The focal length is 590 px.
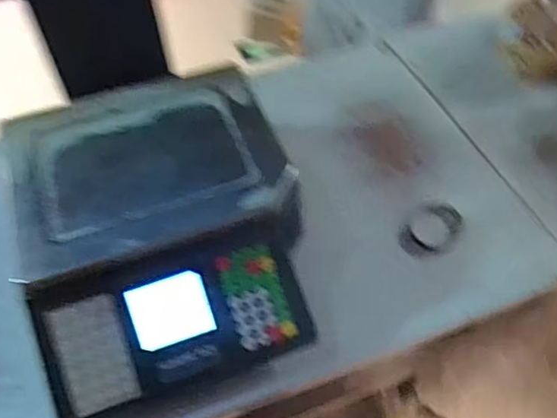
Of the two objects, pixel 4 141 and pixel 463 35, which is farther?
pixel 463 35

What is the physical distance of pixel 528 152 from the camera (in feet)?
3.19

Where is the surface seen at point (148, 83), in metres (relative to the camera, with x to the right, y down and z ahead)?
(-0.190, -0.185, 0.882)

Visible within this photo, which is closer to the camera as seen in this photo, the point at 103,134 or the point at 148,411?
the point at 148,411

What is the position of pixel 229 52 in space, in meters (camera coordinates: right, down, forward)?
(-0.204, -0.650, 2.482)

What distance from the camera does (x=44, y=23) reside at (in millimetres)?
792

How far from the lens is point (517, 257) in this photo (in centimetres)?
83.5

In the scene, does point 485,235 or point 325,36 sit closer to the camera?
point 485,235

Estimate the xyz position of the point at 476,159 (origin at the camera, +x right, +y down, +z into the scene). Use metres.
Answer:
(0.330, -0.082, 0.963)

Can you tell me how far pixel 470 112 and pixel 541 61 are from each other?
0.15 metres

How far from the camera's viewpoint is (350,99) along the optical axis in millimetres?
1070

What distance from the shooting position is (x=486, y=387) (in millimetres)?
965

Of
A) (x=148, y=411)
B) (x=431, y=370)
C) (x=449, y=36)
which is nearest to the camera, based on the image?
(x=148, y=411)

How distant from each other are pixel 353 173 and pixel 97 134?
1.287 ft

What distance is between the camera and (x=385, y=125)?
1.01 m

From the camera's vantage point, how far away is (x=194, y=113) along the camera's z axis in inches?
32.28

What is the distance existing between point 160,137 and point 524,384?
0.70 m

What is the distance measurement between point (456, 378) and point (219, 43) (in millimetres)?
1855

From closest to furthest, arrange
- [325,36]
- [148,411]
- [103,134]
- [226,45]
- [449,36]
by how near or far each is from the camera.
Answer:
[148,411]
[103,134]
[449,36]
[325,36]
[226,45]

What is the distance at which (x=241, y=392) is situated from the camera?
2.414 ft

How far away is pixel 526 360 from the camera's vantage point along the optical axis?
3.024ft

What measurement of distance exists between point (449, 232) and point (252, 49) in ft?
5.81

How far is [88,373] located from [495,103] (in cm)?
79.7
